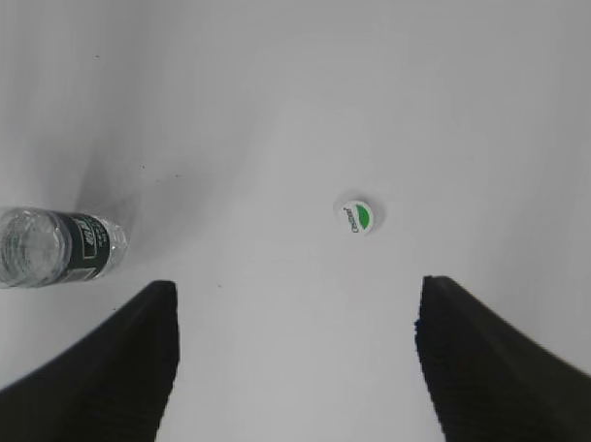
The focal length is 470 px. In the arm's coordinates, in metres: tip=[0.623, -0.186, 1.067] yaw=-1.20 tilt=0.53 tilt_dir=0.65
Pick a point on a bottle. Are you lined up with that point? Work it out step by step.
Bottle: at (42, 247)
Spot straight below the gripper: (347, 270)
Offset right in the image ≈ -0.208 m
Offset up in the image ≈ 0.021 m
Image right, in the arm's axes = (cos(yaw), sin(yaw)) = (cos(-1.20), sin(-1.20)) = (0.362, -0.932)
Image up, in the arm's axes = (-sin(yaw), cos(yaw)) = (0.932, 0.362)
Move = offset right · image right + offset up · image up = -0.208 · (0.362, -0.932) + 0.021 · (0.932, 0.362) = (-0.056, 0.201) m
Goal = tip + move = (0.623, -0.186) + (-0.056, 0.201) = (0.567, 0.015) m
Distance to move = √((-0.056)² + 0.201²) = 0.209 m
Lined up (within 0.02 m)? 0.209 ≥ 0.02, so no
